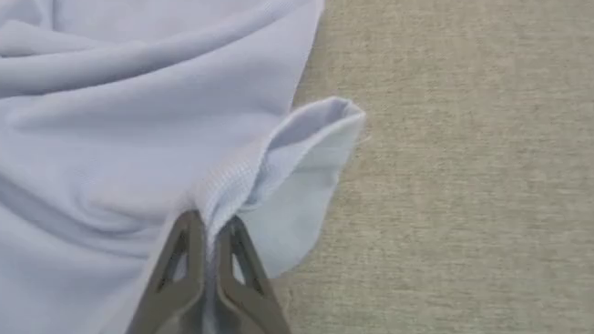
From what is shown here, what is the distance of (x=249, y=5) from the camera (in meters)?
0.201

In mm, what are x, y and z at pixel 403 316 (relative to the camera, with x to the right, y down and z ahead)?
(33, 47, 150)

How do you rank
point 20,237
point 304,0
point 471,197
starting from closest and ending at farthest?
1. point 20,237
2. point 471,197
3. point 304,0

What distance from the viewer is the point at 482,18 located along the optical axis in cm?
20.7

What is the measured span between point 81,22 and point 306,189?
0.148m

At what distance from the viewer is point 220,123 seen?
0.167 meters

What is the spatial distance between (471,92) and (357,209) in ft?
0.216

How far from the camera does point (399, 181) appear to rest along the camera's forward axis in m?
0.171

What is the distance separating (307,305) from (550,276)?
2.95 inches

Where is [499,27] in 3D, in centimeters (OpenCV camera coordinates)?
(8.0, -5.6, 20.5)

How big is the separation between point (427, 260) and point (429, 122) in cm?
5.4

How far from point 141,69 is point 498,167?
0.443 feet

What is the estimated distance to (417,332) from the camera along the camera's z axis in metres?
0.148

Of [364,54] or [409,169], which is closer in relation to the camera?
[409,169]

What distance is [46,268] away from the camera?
0.137 metres

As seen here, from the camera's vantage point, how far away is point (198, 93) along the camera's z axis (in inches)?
6.45

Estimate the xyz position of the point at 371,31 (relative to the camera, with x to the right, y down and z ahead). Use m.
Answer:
(0.031, -0.058, 0.205)

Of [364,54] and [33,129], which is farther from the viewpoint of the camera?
[364,54]

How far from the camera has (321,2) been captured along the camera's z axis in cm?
18.9

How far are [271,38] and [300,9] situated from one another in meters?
0.022

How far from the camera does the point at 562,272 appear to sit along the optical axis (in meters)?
0.158

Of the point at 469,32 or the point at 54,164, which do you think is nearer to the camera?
the point at 54,164

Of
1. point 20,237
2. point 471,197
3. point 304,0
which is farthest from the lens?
point 304,0
